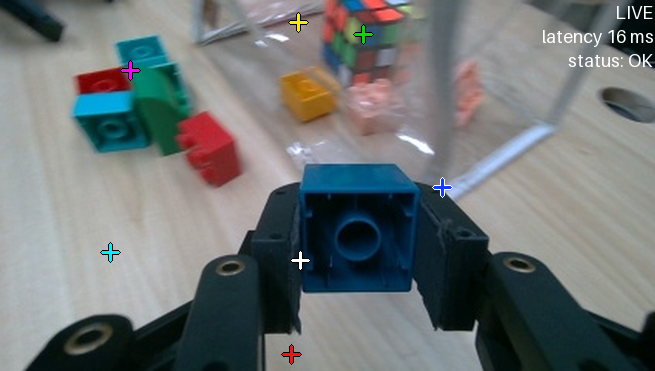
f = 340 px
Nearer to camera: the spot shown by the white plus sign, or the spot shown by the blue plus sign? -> The spot shown by the white plus sign
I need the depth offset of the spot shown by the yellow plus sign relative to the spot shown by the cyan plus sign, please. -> 15.8 cm
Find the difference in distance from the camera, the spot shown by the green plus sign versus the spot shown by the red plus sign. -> 8.0 cm
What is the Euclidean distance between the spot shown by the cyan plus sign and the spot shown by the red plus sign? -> 10.9 cm
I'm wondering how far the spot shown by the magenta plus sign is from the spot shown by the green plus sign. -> 15.1 cm
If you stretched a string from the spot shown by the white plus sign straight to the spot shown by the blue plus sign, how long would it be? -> 15.4 cm
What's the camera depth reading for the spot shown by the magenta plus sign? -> 19.6 cm
